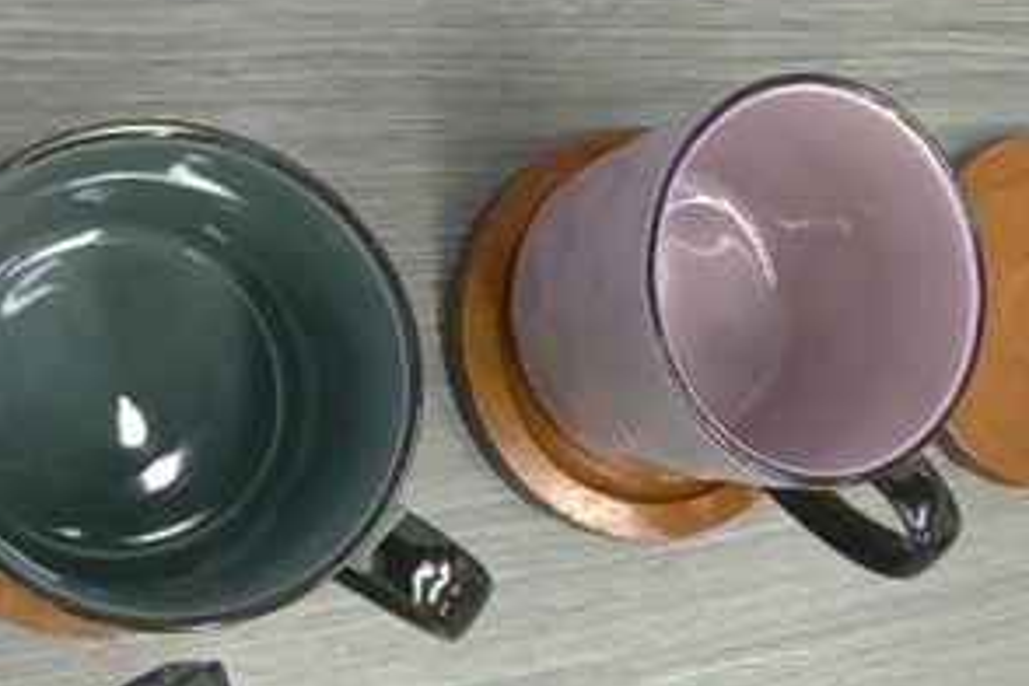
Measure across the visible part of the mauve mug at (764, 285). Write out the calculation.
Real size ≈ 10.5 cm
Opposite edges: (556, 197), (971, 373)
Size in the image = √((971 − 556)² + (373 − 197)²) = 451 px
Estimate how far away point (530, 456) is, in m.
0.386
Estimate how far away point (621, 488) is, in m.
0.398
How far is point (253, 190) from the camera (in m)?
0.283
